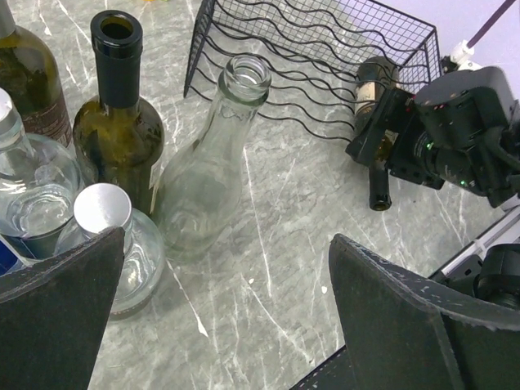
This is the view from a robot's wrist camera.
The way the silver cap at (102, 210) must go, vertically in the frame, to land at the dark green wine bottle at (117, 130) is up.
The direction the dark green wine bottle must move sideways to be horizontally centred in the image is right.
To reach the horizontal middle of the picture, the silver cap at (102, 210) must slide right.
